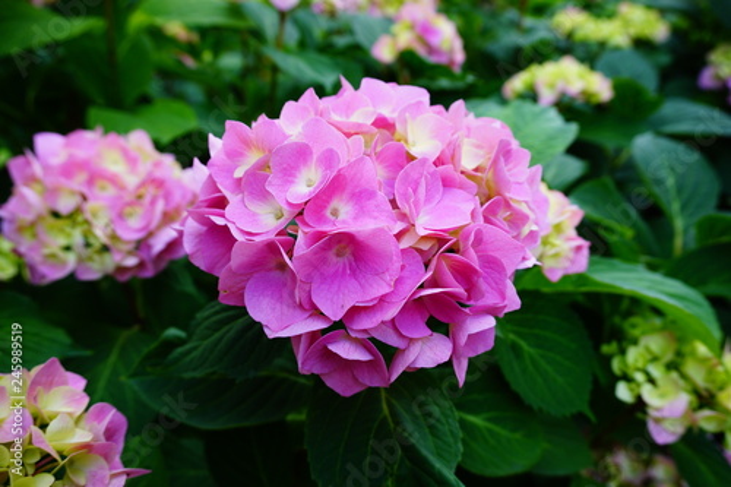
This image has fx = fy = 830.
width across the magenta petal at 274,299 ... 2 cm
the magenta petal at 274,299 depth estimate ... 30 cm
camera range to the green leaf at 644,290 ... 38 cm
